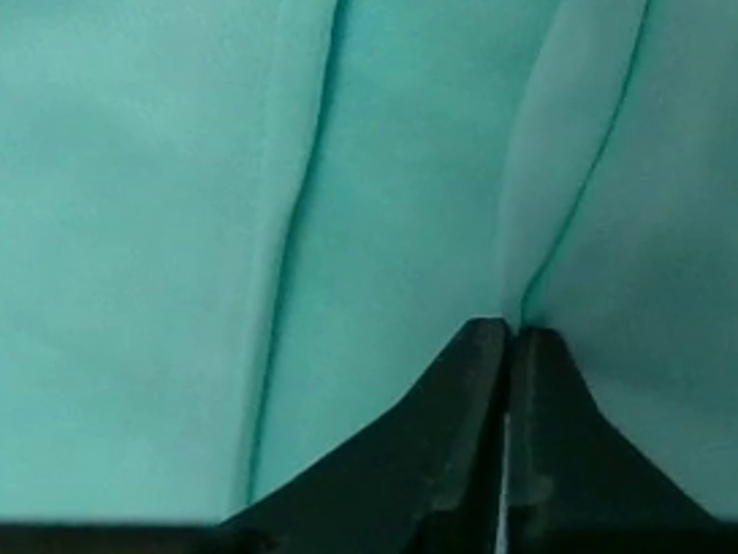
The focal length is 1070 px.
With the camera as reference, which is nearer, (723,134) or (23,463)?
(723,134)

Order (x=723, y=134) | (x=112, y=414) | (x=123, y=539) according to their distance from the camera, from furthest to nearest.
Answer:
(x=112, y=414)
(x=723, y=134)
(x=123, y=539)

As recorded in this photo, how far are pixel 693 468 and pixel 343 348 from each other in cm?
5.9

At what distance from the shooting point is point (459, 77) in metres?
0.15

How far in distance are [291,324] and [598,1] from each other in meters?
0.08

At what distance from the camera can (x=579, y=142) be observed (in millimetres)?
145

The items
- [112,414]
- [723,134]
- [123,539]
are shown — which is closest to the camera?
[123,539]

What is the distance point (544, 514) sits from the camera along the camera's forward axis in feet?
0.27

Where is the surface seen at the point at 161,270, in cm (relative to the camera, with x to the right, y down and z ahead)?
(-3.4, -0.1, 18.7)

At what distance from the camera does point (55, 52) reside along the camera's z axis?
0.18 meters

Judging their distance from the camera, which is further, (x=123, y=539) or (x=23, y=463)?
(x=23, y=463)

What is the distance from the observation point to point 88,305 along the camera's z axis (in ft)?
0.65

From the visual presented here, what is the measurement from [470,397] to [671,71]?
0.05m

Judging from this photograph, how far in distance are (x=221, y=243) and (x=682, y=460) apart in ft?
0.27

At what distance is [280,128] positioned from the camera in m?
0.16

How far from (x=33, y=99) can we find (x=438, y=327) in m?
0.08

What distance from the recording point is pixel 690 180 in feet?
0.46

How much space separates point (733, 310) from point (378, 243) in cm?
5.5

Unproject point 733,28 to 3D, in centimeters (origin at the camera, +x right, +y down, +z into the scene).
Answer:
(4.6, -3.2, 13.0)

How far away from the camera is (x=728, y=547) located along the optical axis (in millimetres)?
34

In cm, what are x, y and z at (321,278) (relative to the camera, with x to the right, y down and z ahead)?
(-0.7, 0.0, 17.4)

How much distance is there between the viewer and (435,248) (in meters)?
0.16
